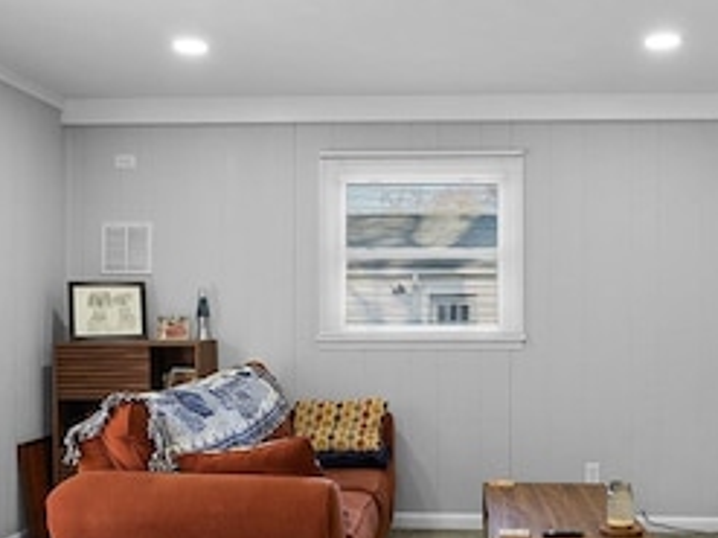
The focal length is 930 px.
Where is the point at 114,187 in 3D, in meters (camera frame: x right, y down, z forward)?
(-1.44, -0.46, 5.73)

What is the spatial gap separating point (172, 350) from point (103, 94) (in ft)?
5.00

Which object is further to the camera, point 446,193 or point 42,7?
point 446,193

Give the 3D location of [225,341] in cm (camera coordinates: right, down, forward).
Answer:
(-79, 45, 560)

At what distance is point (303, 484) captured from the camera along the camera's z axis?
293 cm

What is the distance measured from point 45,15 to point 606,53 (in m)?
2.55

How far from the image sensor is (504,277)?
548cm

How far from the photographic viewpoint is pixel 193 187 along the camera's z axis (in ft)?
18.6

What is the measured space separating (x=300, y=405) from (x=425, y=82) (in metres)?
1.91

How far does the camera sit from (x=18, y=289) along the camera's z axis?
513 centimetres

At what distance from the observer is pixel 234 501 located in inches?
115

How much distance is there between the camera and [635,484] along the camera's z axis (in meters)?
5.29

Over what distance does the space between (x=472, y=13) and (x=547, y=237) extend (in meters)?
1.80

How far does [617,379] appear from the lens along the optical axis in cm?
534

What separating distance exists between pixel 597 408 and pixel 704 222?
4.09 ft

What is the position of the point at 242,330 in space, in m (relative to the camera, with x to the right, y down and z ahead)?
(-0.68, 0.38, 5.58)

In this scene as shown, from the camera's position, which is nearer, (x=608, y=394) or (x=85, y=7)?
(x=85, y=7)

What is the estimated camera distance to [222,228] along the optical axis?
18.5 feet

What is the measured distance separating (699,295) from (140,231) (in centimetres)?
331

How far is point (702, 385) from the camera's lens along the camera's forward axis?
5283 millimetres

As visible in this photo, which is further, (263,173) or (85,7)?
(263,173)
